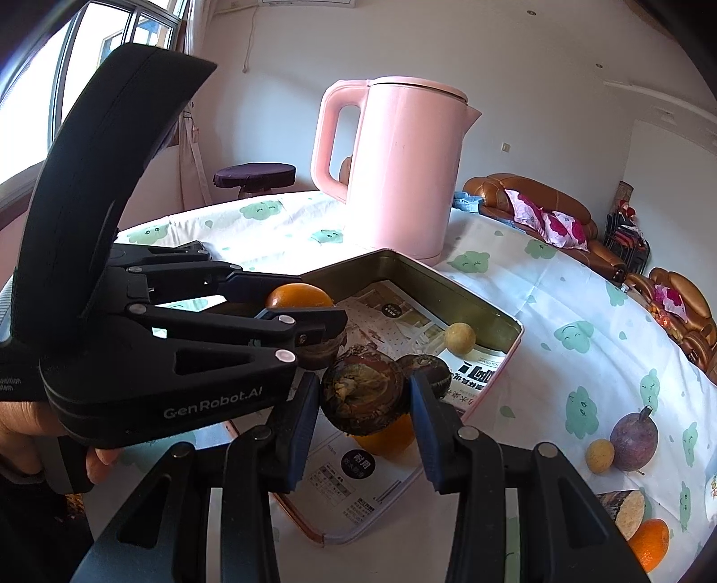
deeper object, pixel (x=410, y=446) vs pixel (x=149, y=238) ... pixel (x=149, y=238)
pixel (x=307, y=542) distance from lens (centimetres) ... 10
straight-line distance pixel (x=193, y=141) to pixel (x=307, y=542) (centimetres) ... 238
